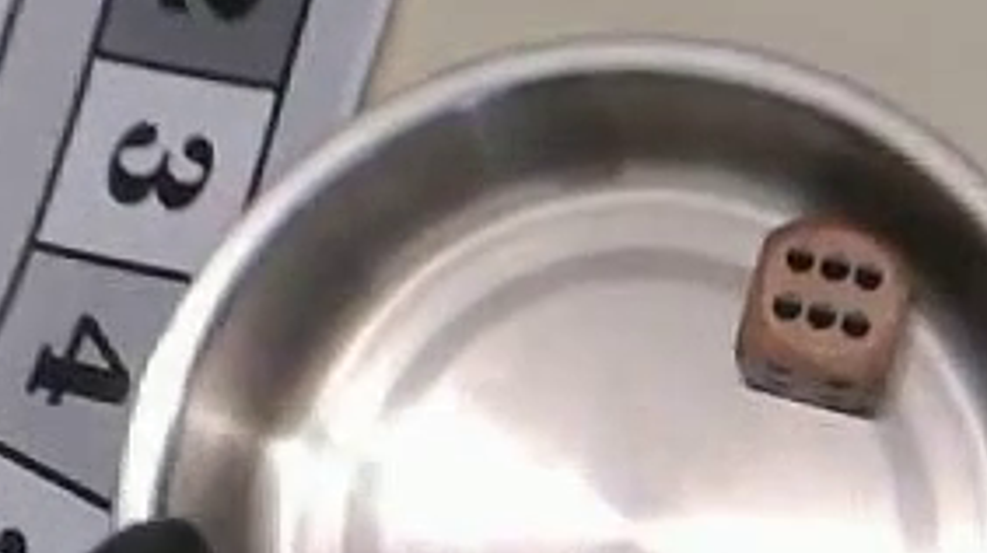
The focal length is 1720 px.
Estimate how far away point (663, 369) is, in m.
0.347
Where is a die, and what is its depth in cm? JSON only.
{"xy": [824, 309], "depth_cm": 32.2}
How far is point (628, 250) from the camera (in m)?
0.355
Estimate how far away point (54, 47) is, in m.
0.387
